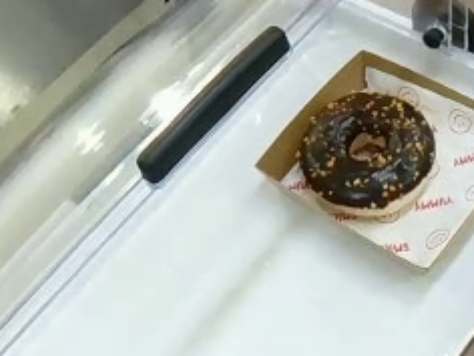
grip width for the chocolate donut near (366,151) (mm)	90
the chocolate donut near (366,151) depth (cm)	49.3
